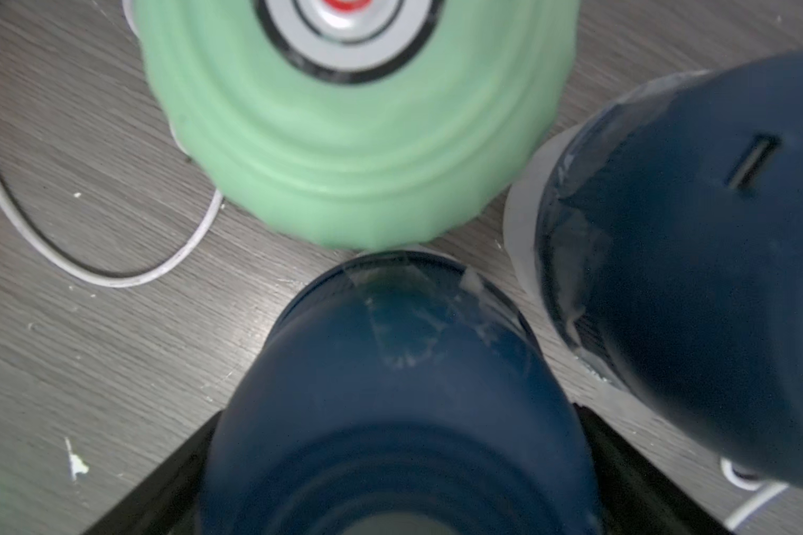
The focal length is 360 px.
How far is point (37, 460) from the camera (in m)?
0.178
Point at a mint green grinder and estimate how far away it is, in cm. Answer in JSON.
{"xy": [353, 92], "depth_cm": 5.2}
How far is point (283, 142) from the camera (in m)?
0.053
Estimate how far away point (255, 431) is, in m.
0.062
